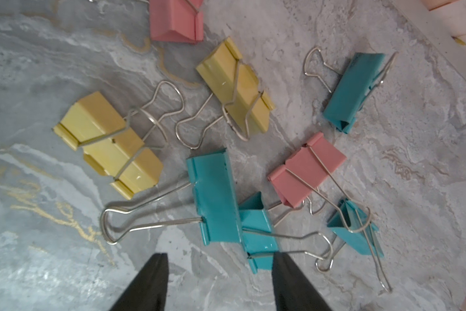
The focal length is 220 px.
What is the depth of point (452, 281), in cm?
27.9
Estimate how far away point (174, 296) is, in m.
0.148
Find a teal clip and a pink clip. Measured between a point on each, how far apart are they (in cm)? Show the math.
Teal clip: pixel (255, 220), depth ≈ 14.3 cm
Pink clip: pixel (303, 163), depth ≈ 15.5 cm
Gap in the image plane ≈ 4.9 cm
Depth gap = 15.5 − 14.3 = 1.2 cm
Straight-line distance = √(gap in the image plane² + depth gap²) = √(4.9² + 1.2²) = 5.0 cm
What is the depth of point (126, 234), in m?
0.131
